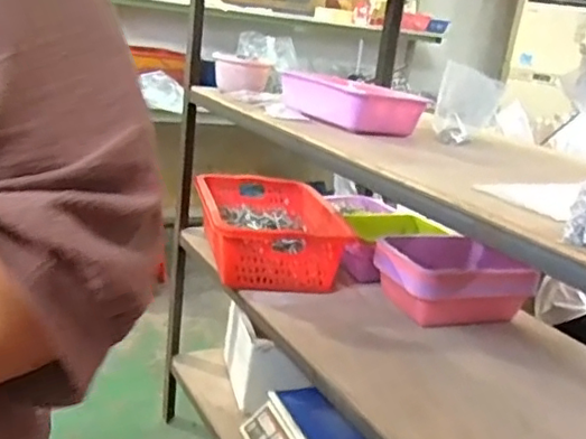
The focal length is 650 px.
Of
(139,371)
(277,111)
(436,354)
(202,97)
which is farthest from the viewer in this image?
(139,371)

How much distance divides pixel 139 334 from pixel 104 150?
1.987m

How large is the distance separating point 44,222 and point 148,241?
79 millimetres

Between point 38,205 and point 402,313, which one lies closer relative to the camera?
point 38,205

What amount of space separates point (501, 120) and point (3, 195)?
1.987m

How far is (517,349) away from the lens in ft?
4.142

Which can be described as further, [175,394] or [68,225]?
[175,394]

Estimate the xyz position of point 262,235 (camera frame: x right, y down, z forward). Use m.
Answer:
(-0.064, 0.034, 1.372)

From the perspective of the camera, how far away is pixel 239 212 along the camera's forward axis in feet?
5.233

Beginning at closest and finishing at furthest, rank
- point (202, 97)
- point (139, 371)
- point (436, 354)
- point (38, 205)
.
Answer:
point (38, 205)
point (436, 354)
point (202, 97)
point (139, 371)

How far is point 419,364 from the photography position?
1153mm

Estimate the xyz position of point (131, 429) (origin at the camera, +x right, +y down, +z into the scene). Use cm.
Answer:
(-43.2, 56.2, 174.1)

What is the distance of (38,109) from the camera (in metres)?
0.325

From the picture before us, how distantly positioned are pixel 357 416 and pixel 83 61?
0.805 m

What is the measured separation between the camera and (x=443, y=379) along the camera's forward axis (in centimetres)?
111.6

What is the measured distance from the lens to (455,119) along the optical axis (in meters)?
1.355

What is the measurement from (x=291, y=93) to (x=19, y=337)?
46.26 inches

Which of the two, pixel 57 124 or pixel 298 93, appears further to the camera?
pixel 298 93

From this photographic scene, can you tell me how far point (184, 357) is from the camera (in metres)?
1.778

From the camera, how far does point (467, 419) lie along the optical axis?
1004 millimetres

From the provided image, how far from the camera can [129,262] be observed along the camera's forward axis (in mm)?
340

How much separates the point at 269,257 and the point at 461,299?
1.321 feet

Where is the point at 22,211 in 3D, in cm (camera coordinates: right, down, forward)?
(-12.5, -0.4, 30.1)
